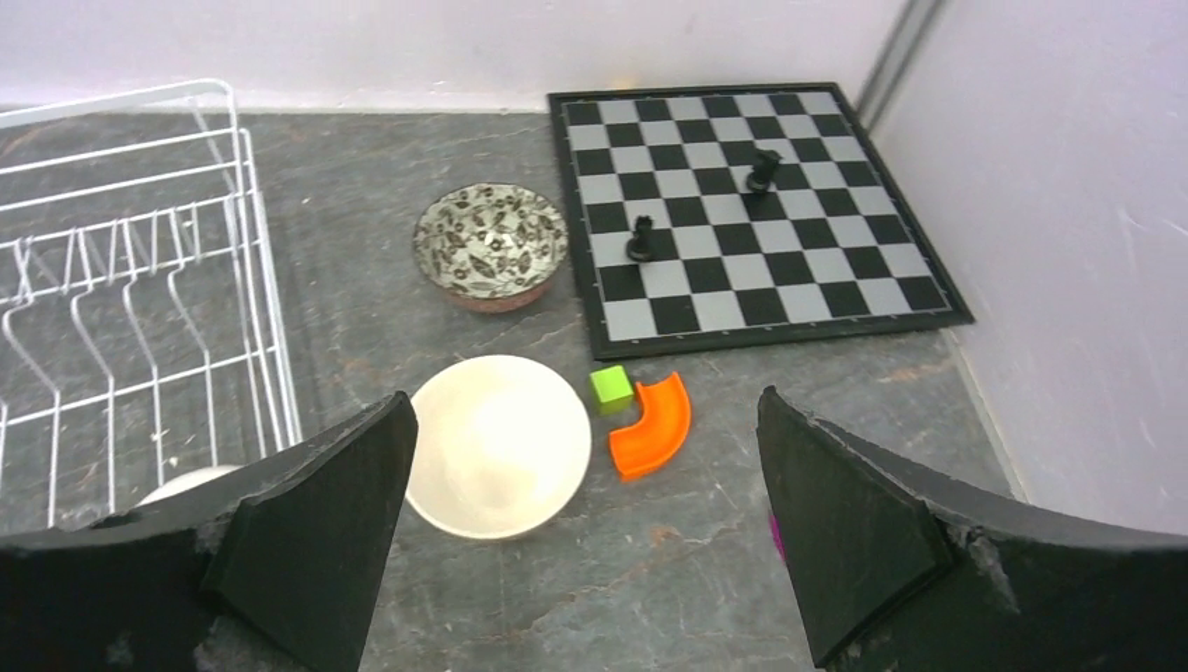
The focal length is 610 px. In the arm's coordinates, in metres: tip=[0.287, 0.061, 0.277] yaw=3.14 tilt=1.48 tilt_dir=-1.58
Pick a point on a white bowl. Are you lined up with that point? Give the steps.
White bowl: pixel (500, 461)
Where the gripper would land, going straight down: (570, 610)
Gap right in the picture ≈ -0.049 m
Gap up in the picture ≈ 0.091 m
Picture right, in the arm's axes = (cos(yaw), sin(yaw)) = (cos(3.14), sin(3.14)) = (-1.000, 0.002)
Picture up, in the arm's axes = (-sin(yaw), cos(yaw)) = (-0.002, -1.000)
Move = gap right × picture right + gap up × picture up = -0.049 × (-1.000, 0.002) + 0.091 × (-0.002, -1.000) = (0.049, -0.091) m
New position = tip + move = (0.287, 0.061) + (0.049, -0.091) = (0.336, -0.030) m
Distance to move = √(0.049² + (-0.091)²) = 0.103 m
Lined up (within 0.02 m)? 0.103 ≥ 0.02, so no
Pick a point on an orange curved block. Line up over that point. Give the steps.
Orange curved block: pixel (645, 444)
Where the gripper would land, going straight down: (570, 610)
Gap right in the picture ≈ 0.050 m
Gap up in the picture ≈ 0.104 m
Picture right, in the arm's axes = (cos(yaw), sin(yaw)) = (cos(3.14), sin(3.14)) = (-1.000, 0.002)
Picture up, in the arm's axes = (-sin(yaw), cos(yaw)) = (-0.002, -1.000)
Move = gap right × picture right + gap up × picture up = 0.050 × (-1.000, 0.002) + 0.104 × (-0.002, -1.000) = (-0.050, -0.104) m
New position = tip + move = (0.287, 0.061) + (-0.050, -0.104) = (0.237, -0.043) m
Distance to move = √((-0.050)² + (-0.104)²) = 0.115 m
Lined up before the move (within 0.02 m)? 0.115 ≥ 0.02, so no
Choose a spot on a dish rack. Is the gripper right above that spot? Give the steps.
Dish rack: pixel (146, 374)
Where the gripper would land, going straight down: (570, 610)
Gap right in the picture ≈ -0.313 m
Gap up in the picture ≈ 0.156 m
Picture right, in the arm's axes = (cos(yaw), sin(yaw)) = (cos(3.14), sin(3.14)) = (-1.000, 0.002)
Picture up, in the arm's axes = (-sin(yaw), cos(yaw)) = (-0.002, -1.000)
Move = gap right × picture right + gap up × picture up = -0.313 × (-1.000, 0.002) + 0.156 × (-0.002, -1.000) = (0.313, -0.157) m
New position = tip + move = (0.287, 0.061) + (0.313, -0.157) = (0.600, -0.096) m
Distance to move = √(0.313² + (-0.157)²) = 0.350 m
Lined up (within 0.02 m)? 0.350 ≥ 0.02, so no
